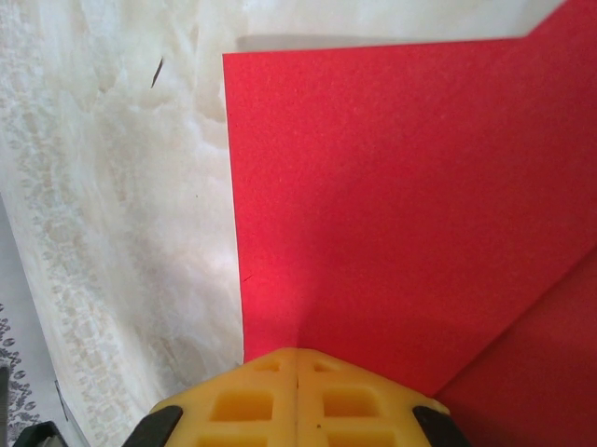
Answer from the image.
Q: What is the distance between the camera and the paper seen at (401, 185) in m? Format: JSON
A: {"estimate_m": 0.062}
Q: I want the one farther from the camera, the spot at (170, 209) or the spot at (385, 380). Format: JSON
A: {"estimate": "spot at (170, 209)"}
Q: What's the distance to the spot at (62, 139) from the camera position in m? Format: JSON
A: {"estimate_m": 0.202}
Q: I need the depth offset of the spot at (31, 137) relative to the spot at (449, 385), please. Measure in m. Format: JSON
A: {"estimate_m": 0.190}
